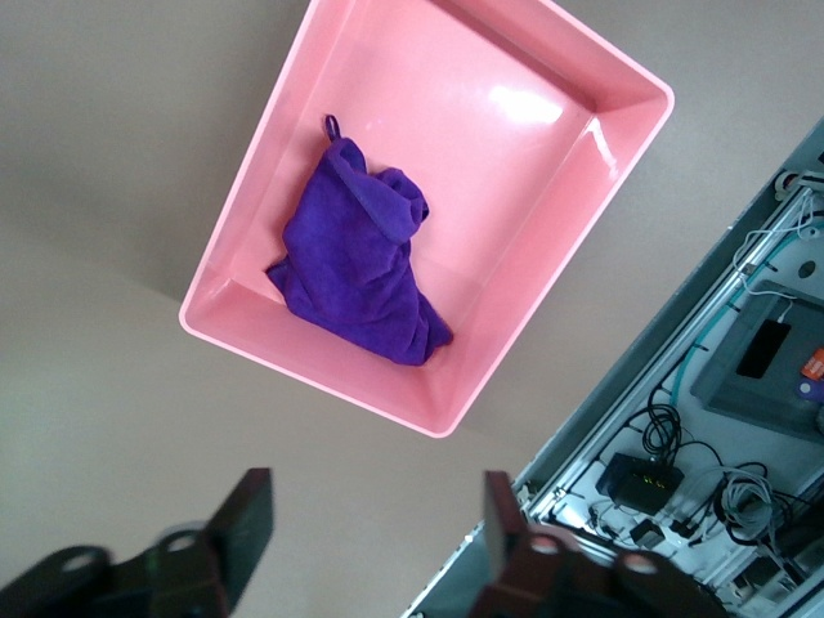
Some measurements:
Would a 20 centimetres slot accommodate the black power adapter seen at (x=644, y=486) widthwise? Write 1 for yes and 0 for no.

1

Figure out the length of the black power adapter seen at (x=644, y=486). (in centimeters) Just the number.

21.1

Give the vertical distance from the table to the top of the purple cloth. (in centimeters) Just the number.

6.8

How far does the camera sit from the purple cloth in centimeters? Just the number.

44.7

